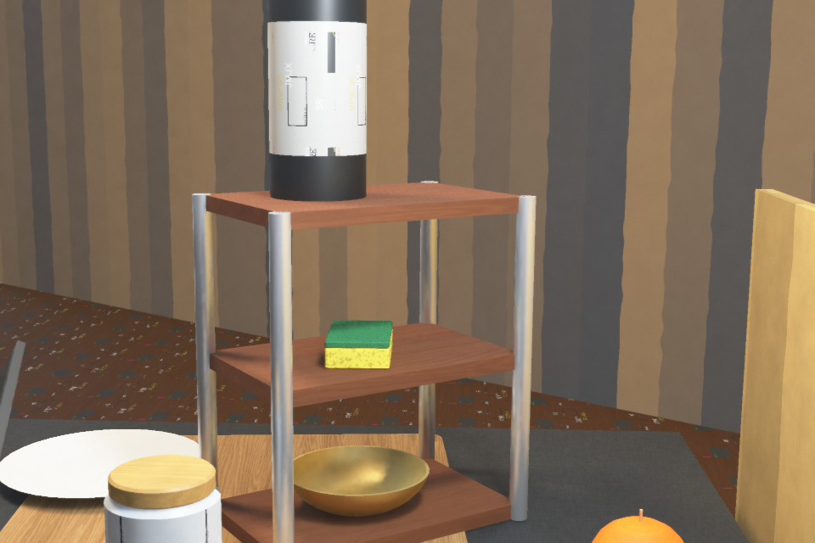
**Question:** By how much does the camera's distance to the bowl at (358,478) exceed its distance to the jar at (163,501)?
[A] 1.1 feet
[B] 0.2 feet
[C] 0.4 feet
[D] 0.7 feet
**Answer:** [A]

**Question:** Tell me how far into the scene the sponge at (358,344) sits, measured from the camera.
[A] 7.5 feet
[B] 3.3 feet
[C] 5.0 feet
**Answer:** [B]

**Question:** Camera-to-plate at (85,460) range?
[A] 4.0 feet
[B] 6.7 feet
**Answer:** [A]

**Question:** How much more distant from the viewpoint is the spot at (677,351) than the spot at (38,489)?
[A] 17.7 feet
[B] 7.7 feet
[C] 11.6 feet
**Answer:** [B]

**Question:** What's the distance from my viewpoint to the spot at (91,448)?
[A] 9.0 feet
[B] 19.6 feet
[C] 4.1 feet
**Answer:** [C]

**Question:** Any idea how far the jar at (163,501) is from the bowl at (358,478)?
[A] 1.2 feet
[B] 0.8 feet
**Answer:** [A]

